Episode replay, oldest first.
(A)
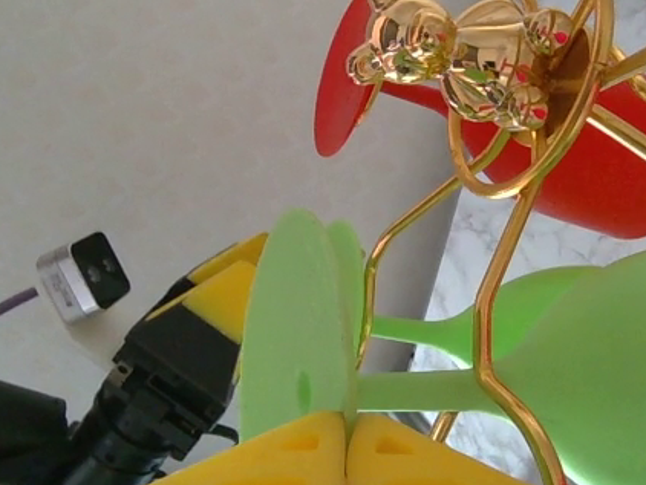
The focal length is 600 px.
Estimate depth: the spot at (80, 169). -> 0.701 m
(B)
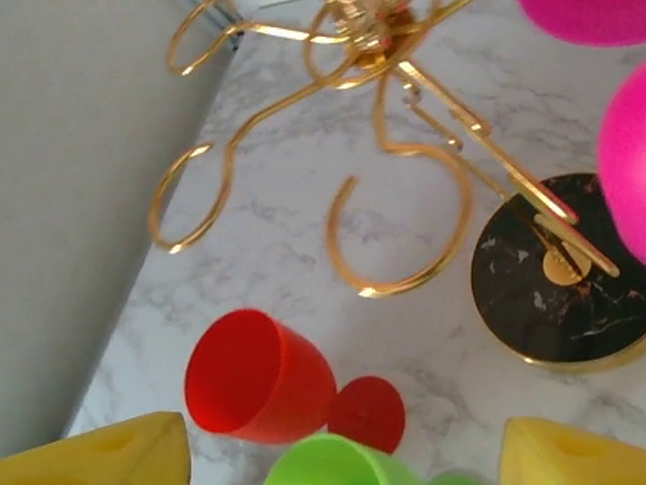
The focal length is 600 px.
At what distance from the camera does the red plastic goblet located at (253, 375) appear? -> 0.431 m
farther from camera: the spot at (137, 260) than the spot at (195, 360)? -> Yep
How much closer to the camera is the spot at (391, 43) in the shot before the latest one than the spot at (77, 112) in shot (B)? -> 0.651 m
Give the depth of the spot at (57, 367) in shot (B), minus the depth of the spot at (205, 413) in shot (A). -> 0.484 m
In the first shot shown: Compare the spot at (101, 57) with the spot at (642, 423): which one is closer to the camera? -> The spot at (642, 423)
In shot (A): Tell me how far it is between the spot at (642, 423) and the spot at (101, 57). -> 0.686 m
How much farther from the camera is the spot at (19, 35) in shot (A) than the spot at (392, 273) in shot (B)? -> 0.096 m
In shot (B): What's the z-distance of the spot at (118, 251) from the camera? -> 0.859 m
